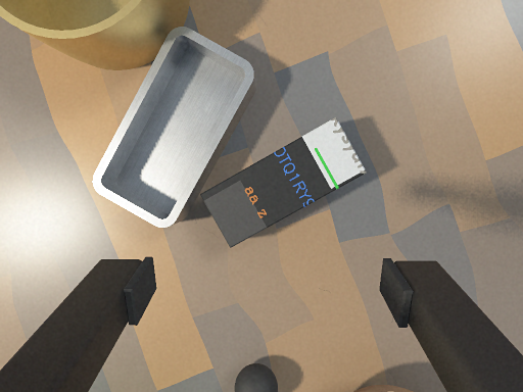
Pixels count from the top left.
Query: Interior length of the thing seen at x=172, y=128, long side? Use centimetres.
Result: 10.6 centimeters
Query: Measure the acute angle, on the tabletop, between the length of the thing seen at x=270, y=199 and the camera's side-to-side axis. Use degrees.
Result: 29°
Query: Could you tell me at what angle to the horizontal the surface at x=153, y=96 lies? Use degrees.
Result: 90°
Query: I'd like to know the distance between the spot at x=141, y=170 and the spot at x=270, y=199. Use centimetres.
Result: 9.4 centimeters
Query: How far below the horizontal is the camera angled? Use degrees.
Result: 87°
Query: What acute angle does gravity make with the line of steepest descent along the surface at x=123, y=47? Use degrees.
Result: 1°
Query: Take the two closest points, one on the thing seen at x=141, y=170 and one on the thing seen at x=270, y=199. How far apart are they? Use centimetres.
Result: 0.6 centimeters
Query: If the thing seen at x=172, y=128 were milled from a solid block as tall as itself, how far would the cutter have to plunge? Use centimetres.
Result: 2.2 centimeters
